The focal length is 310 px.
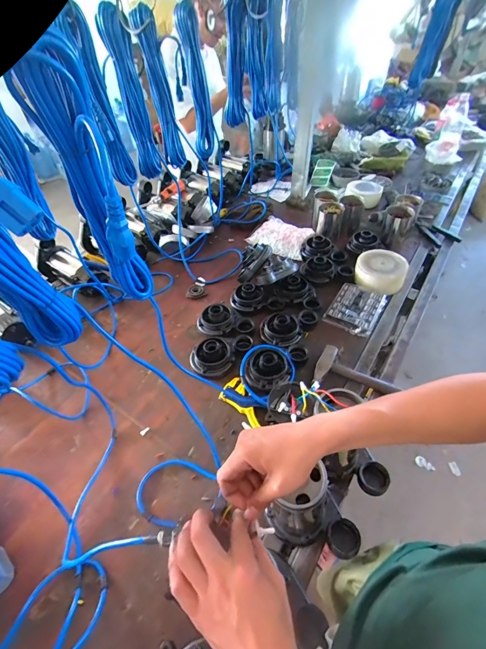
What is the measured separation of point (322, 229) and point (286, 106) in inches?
26.92

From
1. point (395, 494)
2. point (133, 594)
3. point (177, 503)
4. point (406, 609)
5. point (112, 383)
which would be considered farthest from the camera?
point (395, 494)

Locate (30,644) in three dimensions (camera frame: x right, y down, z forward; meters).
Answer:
(-0.339, 0.511, 0.508)

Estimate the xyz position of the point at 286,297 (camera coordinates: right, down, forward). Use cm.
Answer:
(13.2, -8.3, 93.8)

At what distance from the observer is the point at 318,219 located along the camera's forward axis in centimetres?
115.6

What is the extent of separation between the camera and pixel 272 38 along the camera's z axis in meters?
1.117

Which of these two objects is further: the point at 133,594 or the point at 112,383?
the point at 112,383

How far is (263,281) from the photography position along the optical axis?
941 mm

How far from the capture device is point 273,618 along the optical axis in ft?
0.976

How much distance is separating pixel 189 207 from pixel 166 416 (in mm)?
916

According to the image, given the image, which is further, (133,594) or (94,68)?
(94,68)

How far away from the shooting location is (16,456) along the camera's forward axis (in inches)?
27.60

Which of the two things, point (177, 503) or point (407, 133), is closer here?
point (177, 503)

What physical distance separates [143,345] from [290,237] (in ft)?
2.175

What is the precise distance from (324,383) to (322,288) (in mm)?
381

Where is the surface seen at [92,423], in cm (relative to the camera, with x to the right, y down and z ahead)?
(-35.9, 23.7, 74.9)

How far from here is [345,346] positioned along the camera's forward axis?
0.847m

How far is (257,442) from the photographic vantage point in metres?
0.348

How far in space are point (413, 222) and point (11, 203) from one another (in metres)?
1.378

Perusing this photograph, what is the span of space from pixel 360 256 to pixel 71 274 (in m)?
0.973

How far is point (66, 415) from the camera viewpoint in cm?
75.4

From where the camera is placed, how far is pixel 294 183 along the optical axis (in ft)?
4.405

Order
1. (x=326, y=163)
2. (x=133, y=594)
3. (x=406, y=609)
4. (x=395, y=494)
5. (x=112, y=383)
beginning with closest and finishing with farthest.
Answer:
(x=406, y=609) < (x=133, y=594) < (x=112, y=383) < (x=395, y=494) < (x=326, y=163)
